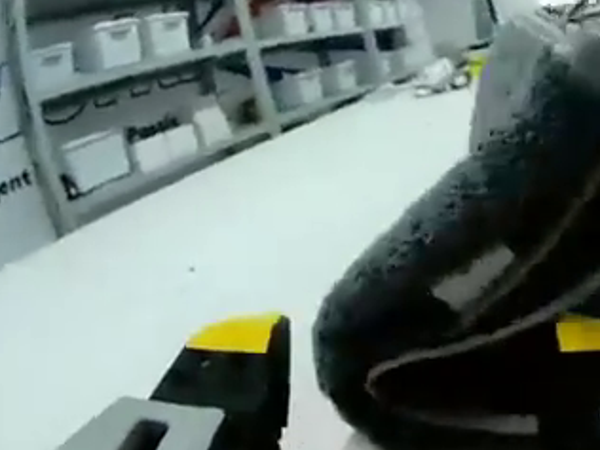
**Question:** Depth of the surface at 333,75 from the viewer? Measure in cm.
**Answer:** I'd estimate 323.4cm.

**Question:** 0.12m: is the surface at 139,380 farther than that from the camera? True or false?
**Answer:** True

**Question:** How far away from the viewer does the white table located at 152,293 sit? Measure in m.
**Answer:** Its depth is about 0.379m.

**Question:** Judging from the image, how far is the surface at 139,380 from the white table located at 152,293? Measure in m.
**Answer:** I'd say 0.142m.

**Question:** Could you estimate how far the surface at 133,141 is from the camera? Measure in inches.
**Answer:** Its depth is about 99.5in.

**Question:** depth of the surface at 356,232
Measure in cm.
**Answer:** 36.6cm, roughly.

